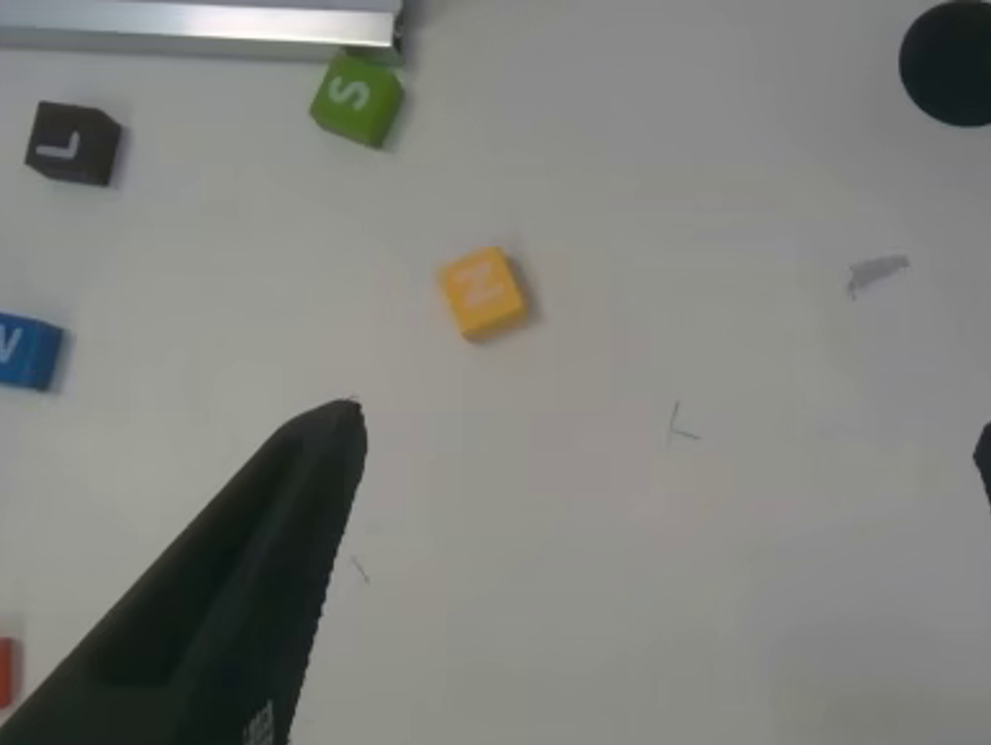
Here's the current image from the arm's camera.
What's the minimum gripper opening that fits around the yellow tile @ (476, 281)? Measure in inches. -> 1.1 inches
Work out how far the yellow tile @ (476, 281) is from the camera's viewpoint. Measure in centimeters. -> 34.4 centimeters
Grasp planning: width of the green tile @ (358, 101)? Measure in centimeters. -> 3.3 centimeters
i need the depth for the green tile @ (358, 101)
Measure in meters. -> 0.353 meters
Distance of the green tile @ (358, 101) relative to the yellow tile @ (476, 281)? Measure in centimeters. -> 9.5 centimeters
